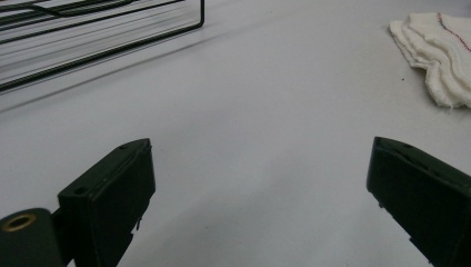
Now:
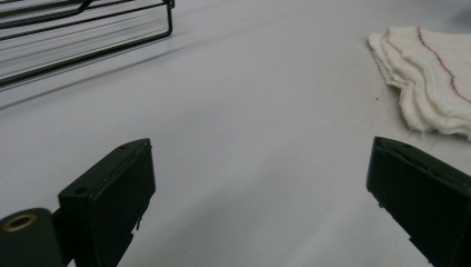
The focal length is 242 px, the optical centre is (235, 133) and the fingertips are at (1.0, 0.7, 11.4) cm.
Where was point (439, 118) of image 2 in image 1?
[467, 93]
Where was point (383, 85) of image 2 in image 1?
[408, 67]
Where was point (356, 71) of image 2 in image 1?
[380, 55]
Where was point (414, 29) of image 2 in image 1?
[435, 15]
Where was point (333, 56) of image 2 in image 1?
[357, 42]
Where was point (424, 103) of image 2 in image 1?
[450, 80]
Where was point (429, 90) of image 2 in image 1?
[455, 69]
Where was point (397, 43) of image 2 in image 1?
[418, 29]
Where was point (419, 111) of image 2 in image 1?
[446, 88]
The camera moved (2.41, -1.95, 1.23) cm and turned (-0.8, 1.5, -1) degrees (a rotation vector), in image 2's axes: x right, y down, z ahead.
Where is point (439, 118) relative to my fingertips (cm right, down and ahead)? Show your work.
Match in image 1: (467, 93)
Lens distortion: small
Corrected for the turn = (467, 93) rotated by (0.8, -1.5, 1) degrees = (456, 94)
Shift in y = 94 − 118 = -24 px
Pixels from centre = 94 − 133 = -39 px
Depth = (focal length × move down − pixels from centre × move ahead) / shift = (242 × (-1.95) − (-39) × 1.23) / (-24) = (-471.9 − (-47.97)) / (-24) = -423.93 / (-24) = 17.7 cm
Right of the camera ≈ 15.1 cm
Down from the camera ≈ -1.1 cm
From the fingertips = (right, down, depth) − fingertips = (15.1, -1.1, 17.7) − (1.0, 0.7, 11.4) = (14.1, -1.8, 6.3) cm
Between the fingers? no
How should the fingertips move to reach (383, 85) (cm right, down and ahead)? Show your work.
Match in image 1: (408, 67)
Lens distortion: small
Corrected for the turn = (408, 67) rotated by (0.8, -1.5, 1) degrees = (400, 68)
Shift in x = 400 − 383 = 17 px
Pixels from centre = 400 − 235 = 165 px
Depth = (focal length × move right − pixels from centre × move ahead) / shift = (242 × 2.41 − 165 × 1.23) / 17 = (583.22 − 202.95) / 17 = 380.27 / 17 = 22.4 cm
Right of the camera = (x − centre x) × depth / focal length = (383 − 235) × 22.4 / 242 = 13.7 cm
Down from the camera = (y − centre y) × depth / focal length = (85 − 133) × 22.4 / 242 = -4.4 cm
From the fingertips = (right, down, depth) − fingertips = (13.7, -4.4, 22.4) − (1.0, 0.7, 11.4) = (12.7, -5.1, 11.0) cm
Between the fingers? no
